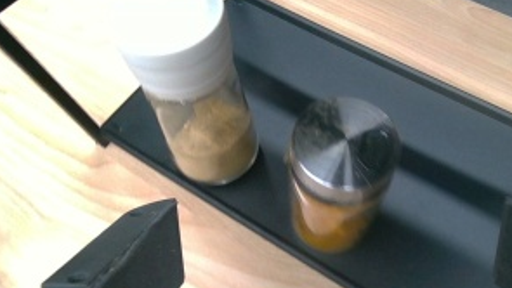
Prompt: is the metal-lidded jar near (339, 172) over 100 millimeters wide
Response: No.

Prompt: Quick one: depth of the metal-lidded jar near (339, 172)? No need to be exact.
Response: 187 millimeters.

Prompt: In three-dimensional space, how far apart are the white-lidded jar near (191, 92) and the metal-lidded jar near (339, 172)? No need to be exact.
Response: 95 millimeters.

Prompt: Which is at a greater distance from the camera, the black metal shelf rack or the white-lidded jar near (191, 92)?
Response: The black metal shelf rack.

